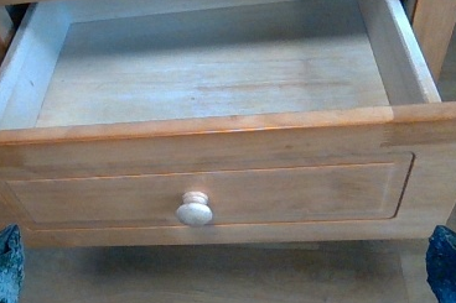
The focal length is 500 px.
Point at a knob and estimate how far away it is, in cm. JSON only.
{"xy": [195, 213], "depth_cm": 33.8}
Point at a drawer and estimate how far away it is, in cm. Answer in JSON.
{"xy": [212, 158], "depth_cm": 31.8}
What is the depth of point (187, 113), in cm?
46.4
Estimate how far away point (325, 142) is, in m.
0.299
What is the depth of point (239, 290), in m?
0.643
